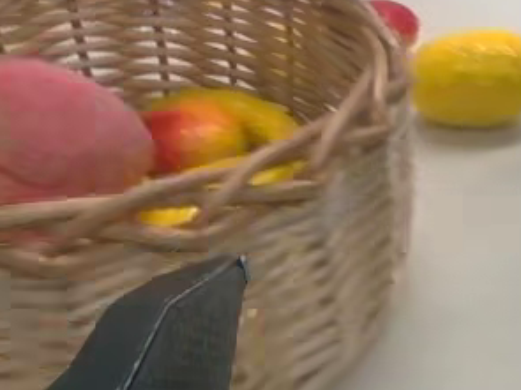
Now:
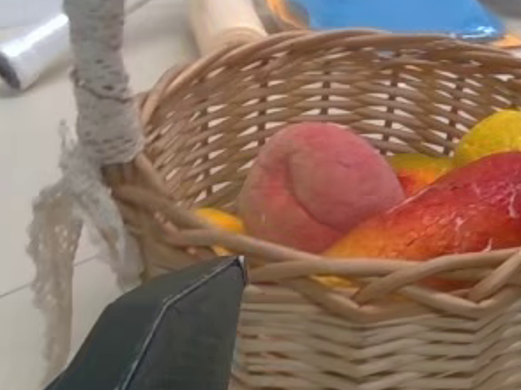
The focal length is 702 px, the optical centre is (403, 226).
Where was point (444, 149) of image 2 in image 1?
[230, 79]
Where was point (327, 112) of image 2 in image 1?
[87, 56]
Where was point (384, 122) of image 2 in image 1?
[158, 59]
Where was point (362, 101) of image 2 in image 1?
[125, 38]
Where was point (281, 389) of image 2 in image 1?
[3, 375]
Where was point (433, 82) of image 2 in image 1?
[197, 4]
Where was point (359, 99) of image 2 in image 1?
[120, 37]
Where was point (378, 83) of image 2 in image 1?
[137, 15]
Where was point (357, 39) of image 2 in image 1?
out of view
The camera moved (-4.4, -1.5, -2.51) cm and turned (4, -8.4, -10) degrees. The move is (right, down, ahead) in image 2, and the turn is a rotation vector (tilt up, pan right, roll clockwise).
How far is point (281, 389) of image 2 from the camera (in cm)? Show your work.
Match in image 1: (3, 375)
Lens distortion: small
Without the rotation = (3, 375) rotated by (-4, 8.4, 10) degrees = (103, 355)
Shift in x = 103 - 281 = -178 px
Pixels from centre = 103 - 403 = -300 px
Depth = (focal length × move right - pixels from centre × move ahead) / shift = (702 × (-4.4) - (-300) × (-2.51)) / (-178) = (-3088.8 - 753) / (-178) = -3841.8 / (-178) = 21.6 cm
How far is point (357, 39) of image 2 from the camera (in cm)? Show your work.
Match in image 1: out of view, so can't triangulate
Depth by eye ≈ 32.9 cm
